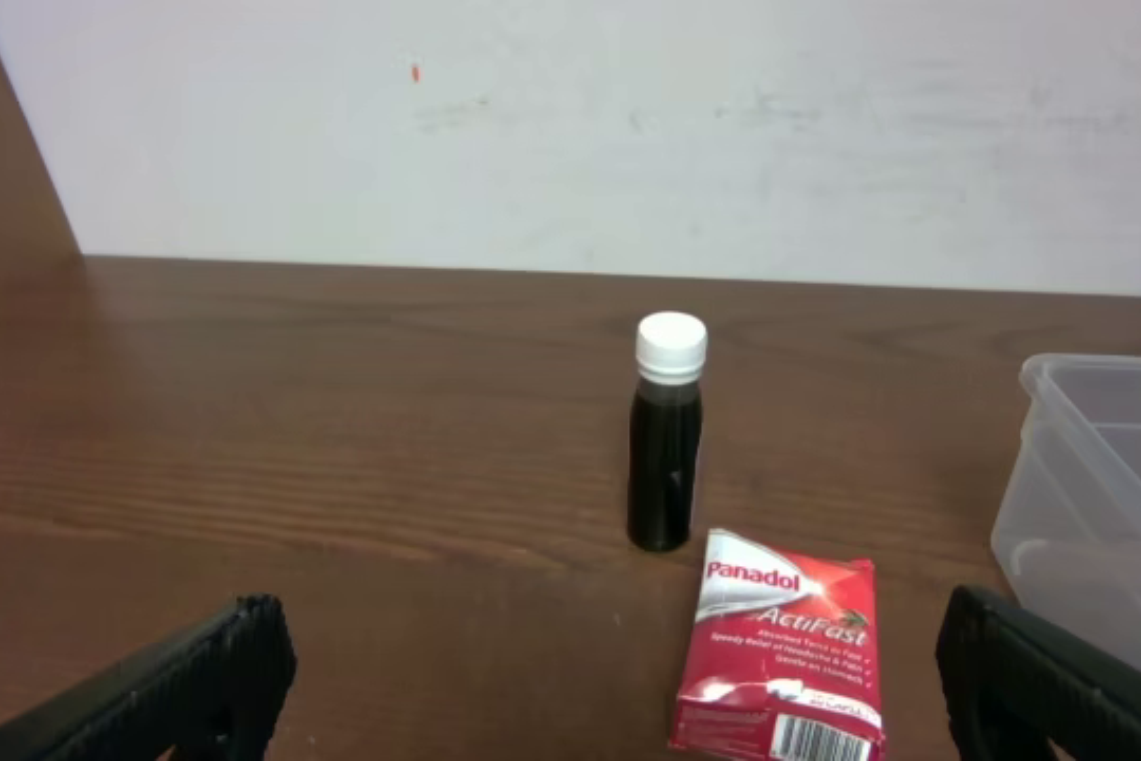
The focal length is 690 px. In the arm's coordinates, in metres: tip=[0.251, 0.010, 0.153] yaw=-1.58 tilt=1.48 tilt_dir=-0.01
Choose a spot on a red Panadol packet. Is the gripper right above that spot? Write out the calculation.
Red Panadol packet: at (778, 694)
Where the gripper would land: below the picture
Gap right in the picture ≈ 0.065 m
Gap up in the picture ≈ 0.080 m
Picture right, in the arm's axes = (cos(yaw), sin(yaw)) = (cos(-1.58), sin(-1.58)) = (-0.009, -1.000)
Picture up, in the arm's axes = (-sin(yaw), cos(yaw)) = (1.000, -0.009)
Move = gap right * picture right + gap up * picture up = 0.065 * (-0.009, -1.000) + 0.080 * (1.000, -0.009) = (0.079, -0.066) m
Goal = tip + move = (0.251, 0.010) + (0.079, -0.066) = (0.330, -0.056) m
Distance to move = sqrt(0.079^2 + (-0.066)^2) = 0.103 m
Lined up (within 0.02 m)? 0.103 >= 0.02, so no
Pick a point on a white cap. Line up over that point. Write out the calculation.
White cap: at (670, 335)
Where the gripper would land: below the picture
Gap right in the picture ≈ 0.032 m
Gap up in the picture ≈ 0.192 m
Picture right, in the arm's axes = (cos(yaw), sin(yaw)) = (cos(-1.58), sin(-1.58)) = (-0.009, -1.000)
Picture up, in the arm's axes = (-sin(yaw), cos(yaw)) = (1.000, -0.009)
Move = gap right * picture right + gap up * picture up = 0.032 * (-0.009, -1.000) + 0.192 * (1.000, -0.009) = (0.192, -0.034) m
Goal = tip + move = (0.251, 0.010) + (0.192, -0.034) = (0.443, -0.024) m
Distance to move = sqrt(0.192^2 + (-0.034)^2) = 0.195 m
Lined up before the move (within 0.02 m)? 0.195 >= 0.02, so no
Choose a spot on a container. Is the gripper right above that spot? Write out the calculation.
Container: at (1131, 531)
Where the gripper would land: below the picture
Gap right in the picture ≈ 0.191 m
Gap up in the picture ≈ 0.114 m
Picture right, in the arm's axes = (cos(yaw), sin(yaw)) = (cos(-1.58), sin(-1.58)) = (-0.009, -1.000)
Picture up, in the arm's axes = (-sin(yaw), cos(yaw)) = (1.000, -0.009)
Move = gap right * picture right + gap up * picture up = 0.191 * (-0.009, -1.000) + 0.114 * (1.000, -0.009) = (0.112, -0.192) m
Goal = tip + move = (0.251, 0.010) + (0.112, -0.192) = (0.363, -0.182) m
Distance to move = sqrt(0.112^2 + (-0.192)^2) = 0.222 m
Lined up (within 0.02 m)? 0.222 >= 0.02, so no
